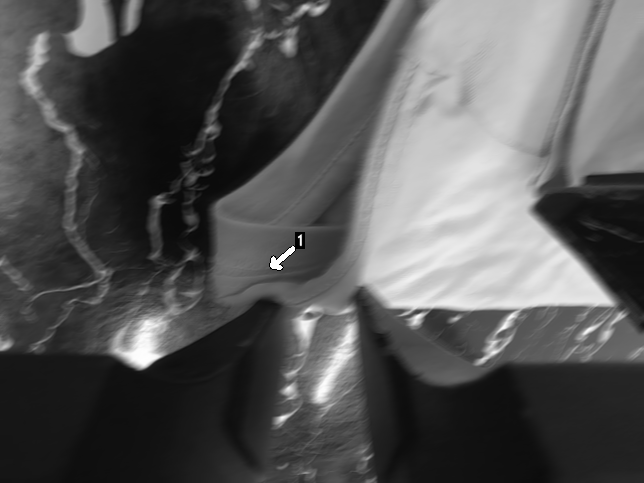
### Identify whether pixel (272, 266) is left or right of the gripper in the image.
left

